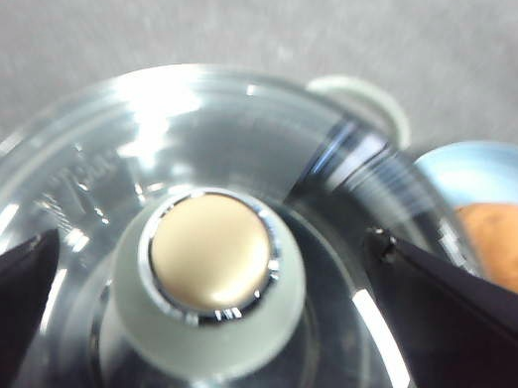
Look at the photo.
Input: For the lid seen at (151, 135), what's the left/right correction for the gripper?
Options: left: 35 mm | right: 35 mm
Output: left: 35 mm
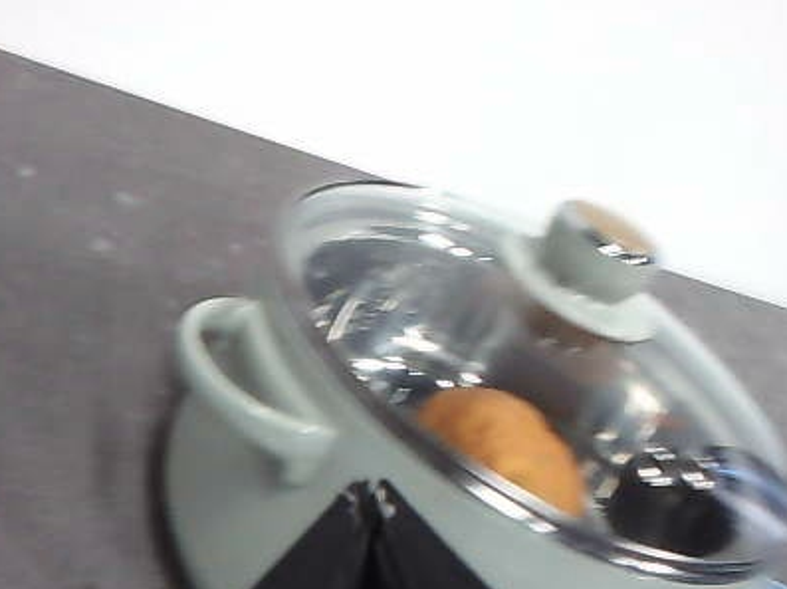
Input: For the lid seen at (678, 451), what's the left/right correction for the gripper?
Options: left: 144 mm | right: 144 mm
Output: right: 144 mm
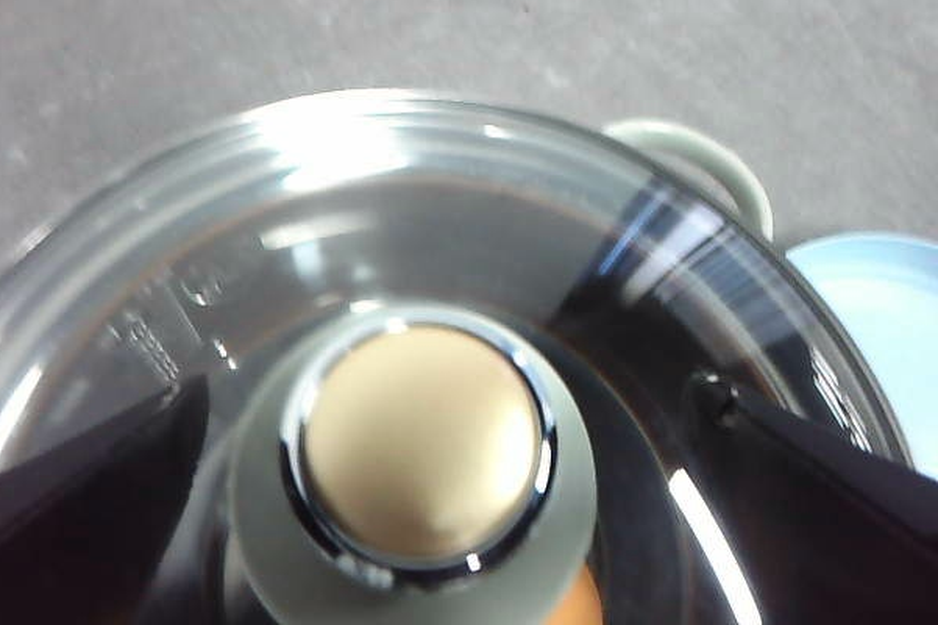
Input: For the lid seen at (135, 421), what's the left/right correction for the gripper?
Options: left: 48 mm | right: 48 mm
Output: left: 48 mm
